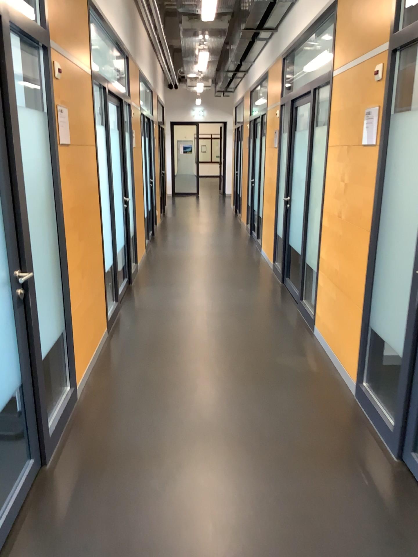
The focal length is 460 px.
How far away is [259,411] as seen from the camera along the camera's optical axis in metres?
2.83

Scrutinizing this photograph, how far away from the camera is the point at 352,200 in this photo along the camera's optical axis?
3062 mm

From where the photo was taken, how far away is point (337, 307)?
10.9 feet

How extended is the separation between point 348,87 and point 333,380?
6.49 feet

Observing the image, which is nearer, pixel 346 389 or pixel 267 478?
pixel 267 478

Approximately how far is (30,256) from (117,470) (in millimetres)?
1139

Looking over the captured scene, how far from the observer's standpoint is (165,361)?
3.50 metres

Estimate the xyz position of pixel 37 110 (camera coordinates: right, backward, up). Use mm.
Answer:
(-884, -2377, 834)

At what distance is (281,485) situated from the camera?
2.21 m

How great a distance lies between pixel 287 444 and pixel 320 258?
1639 millimetres

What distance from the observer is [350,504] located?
6.85 ft

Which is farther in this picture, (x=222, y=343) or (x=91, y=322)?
(x=222, y=343)

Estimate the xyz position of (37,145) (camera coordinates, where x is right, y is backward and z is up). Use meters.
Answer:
(-0.88, -2.35, 0.65)

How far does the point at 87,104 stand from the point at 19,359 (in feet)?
6.28

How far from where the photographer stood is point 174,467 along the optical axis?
2322 mm

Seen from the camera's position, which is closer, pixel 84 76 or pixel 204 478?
pixel 204 478

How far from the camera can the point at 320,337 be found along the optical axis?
151 inches

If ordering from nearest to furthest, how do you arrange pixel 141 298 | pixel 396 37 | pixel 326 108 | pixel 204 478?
pixel 204 478, pixel 396 37, pixel 326 108, pixel 141 298

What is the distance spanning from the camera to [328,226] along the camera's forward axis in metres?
3.40

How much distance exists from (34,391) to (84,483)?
19.9 inches

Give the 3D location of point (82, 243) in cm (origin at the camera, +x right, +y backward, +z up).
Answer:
(-87, -318, 20)

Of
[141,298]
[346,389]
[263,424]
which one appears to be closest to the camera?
[263,424]

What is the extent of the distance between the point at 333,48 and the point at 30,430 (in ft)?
10.0
